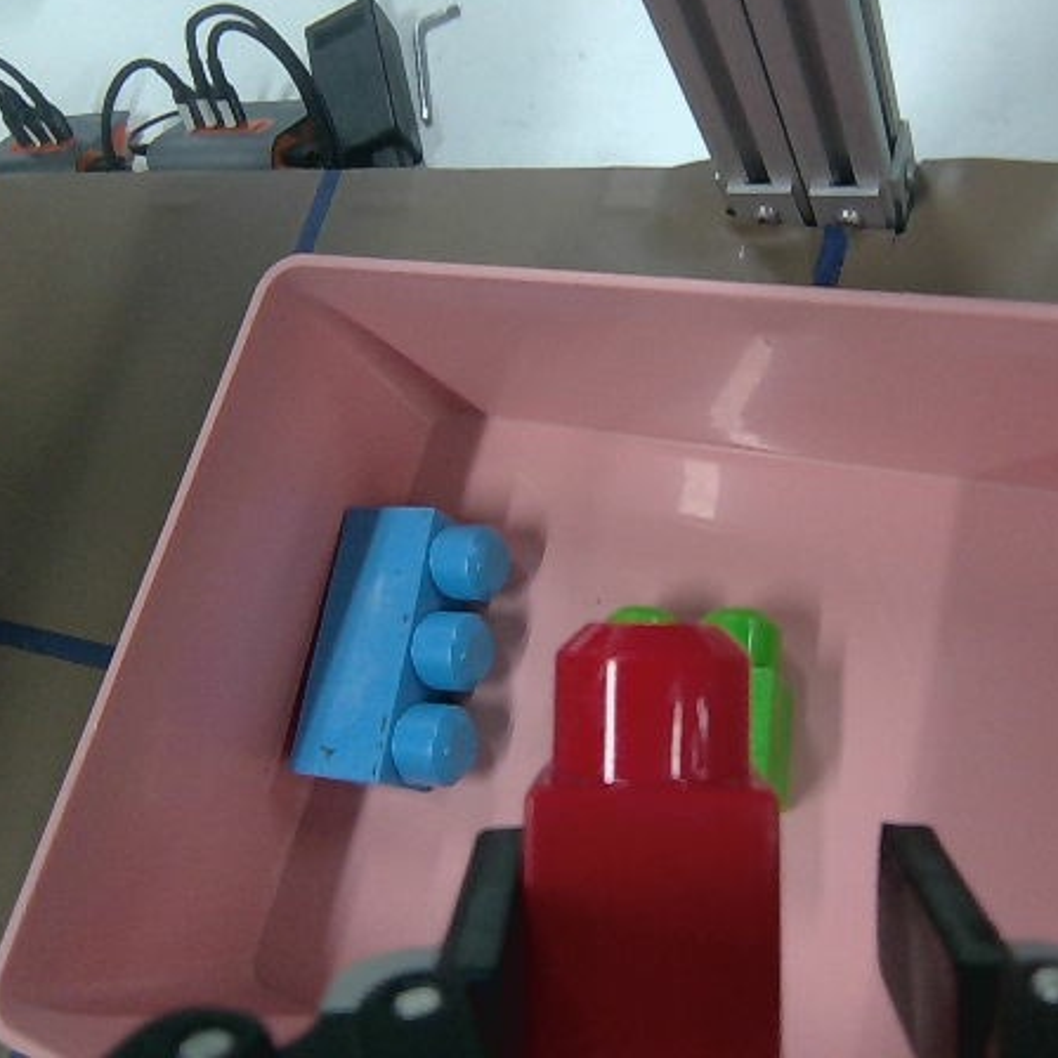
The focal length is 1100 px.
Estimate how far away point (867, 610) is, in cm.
35.5
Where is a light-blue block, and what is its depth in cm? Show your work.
Pixel: (405, 650)
Endpoints: (379, 783), (429, 508)
Size in the image = sqrt((429 - 379)**2 + (783 - 508)**2) = 280 px
Actual size ~ 9.4 cm
Distance from the camera = focal length * actual size / size in the image = 1100 * 9.4 / 280 = 36.9 cm
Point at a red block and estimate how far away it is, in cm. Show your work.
Pixel: (650, 874)
Endpoints: (525, 841), (778, 841)
Size in the image = 778 - 525 = 253 px
Actual size ~ 3.1 cm
Distance from the camera = focal length * actual size / size in the image = 1100 * 3.1 / 253 = 13.5 cm
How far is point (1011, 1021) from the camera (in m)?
0.114
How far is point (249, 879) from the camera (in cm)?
38.2
